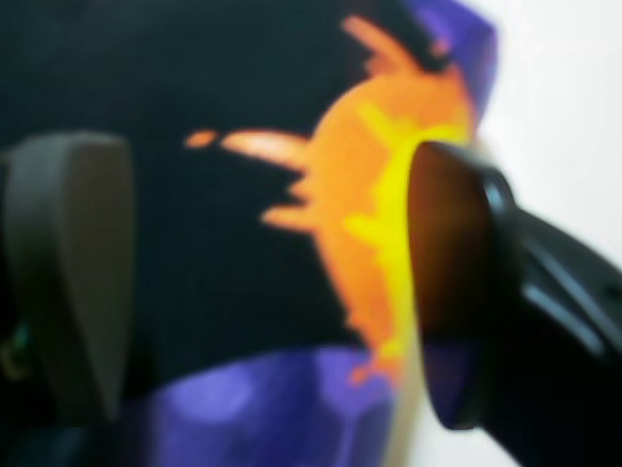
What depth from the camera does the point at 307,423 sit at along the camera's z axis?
0.436ft

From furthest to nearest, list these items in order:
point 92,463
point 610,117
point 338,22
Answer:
point 610,117 > point 338,22 > point 92,463

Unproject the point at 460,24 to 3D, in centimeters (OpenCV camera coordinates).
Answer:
(4.1, -5.8, 19.1)

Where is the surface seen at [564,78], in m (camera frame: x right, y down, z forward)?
(0.089, -0.054, 0.246)

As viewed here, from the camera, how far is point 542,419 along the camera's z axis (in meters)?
0.081

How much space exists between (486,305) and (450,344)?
0.040ft

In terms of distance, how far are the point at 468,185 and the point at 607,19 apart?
20.6 centimetres

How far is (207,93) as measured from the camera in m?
0.157

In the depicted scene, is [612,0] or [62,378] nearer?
[62,378]

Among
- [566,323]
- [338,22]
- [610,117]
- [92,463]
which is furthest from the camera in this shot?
[610,117]

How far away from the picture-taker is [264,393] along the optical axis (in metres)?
0.131

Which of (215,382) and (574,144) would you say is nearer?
(215,382)

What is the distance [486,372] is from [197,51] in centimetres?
11.2

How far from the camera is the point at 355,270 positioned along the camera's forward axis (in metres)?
0.147

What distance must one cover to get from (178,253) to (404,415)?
8.7 centimetres

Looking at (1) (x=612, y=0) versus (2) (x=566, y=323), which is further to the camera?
(1) (x=612, y=0)

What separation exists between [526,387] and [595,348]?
0.045ft

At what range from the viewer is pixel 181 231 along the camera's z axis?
139 mm

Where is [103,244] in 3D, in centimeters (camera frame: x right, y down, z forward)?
(-2.9, 0.2, 9.4)

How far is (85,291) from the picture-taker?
3.40 inches

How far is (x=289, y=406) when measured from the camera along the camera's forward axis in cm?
13.2

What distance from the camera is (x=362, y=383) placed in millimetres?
144

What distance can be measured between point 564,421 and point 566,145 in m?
0.170
